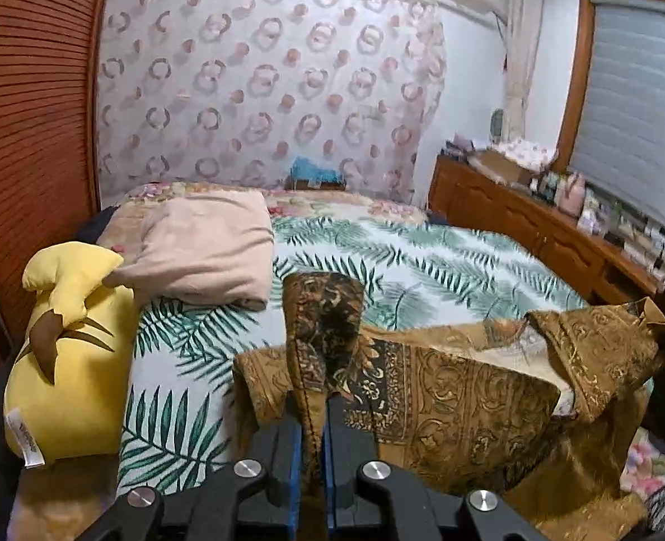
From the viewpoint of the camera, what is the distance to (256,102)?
1.927 metres

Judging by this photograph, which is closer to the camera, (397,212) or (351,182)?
(397,212)

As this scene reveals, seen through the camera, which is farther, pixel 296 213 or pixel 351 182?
pixel 351 182

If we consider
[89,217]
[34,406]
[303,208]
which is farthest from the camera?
[303,208]

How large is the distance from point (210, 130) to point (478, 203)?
5.576 ft

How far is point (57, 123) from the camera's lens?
0.733 metres

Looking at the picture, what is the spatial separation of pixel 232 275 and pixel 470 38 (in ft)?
8.606

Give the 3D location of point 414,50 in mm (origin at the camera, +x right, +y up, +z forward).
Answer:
(558, 1496, 1950)

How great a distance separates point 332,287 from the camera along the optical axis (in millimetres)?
129

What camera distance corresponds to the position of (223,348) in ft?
0.883

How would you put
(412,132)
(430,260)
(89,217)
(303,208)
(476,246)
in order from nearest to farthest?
(430,260), (476,246), (89,217), (303,208), (412,132)

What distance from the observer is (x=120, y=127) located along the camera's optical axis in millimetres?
1741

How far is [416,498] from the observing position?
0.059 metres

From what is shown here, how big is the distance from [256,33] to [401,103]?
3.403ft

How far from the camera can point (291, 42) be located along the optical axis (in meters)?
1.787

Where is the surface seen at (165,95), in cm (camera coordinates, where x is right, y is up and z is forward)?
(-98.1, 110.5, 173.9)

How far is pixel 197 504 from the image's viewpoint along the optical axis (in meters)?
0.054

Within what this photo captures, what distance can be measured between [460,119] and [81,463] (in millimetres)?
2716

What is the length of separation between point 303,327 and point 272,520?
0.231ft

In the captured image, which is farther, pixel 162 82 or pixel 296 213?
pixel 162 82

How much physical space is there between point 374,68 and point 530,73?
1.102 m

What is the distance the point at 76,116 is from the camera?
84.6 cm

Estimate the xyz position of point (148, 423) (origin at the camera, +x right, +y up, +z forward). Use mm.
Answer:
(-121, -97, 188)
